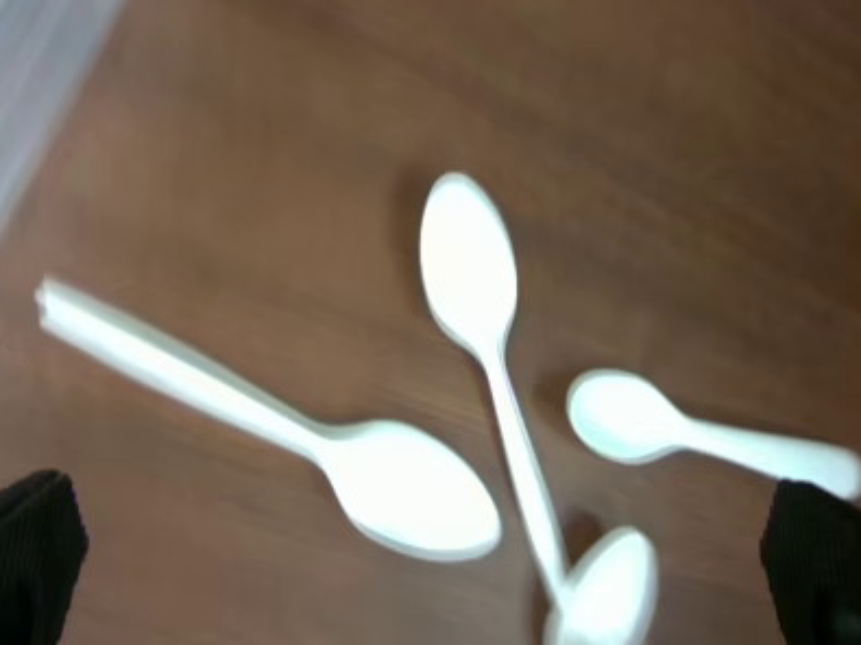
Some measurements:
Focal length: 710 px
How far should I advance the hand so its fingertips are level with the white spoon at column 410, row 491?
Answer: 118 millimeters
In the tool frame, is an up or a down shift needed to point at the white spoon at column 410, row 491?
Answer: down
